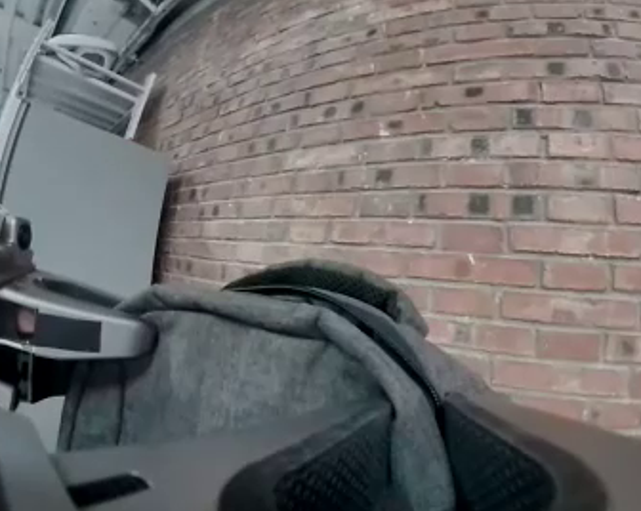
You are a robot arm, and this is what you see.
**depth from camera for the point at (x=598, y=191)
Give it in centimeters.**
33.0

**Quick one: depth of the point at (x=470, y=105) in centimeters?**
48.3

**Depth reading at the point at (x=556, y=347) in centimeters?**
35.2

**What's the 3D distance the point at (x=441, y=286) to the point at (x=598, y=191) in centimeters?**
33.5

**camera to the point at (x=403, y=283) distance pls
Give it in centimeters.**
53.0

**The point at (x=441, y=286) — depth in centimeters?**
48.5

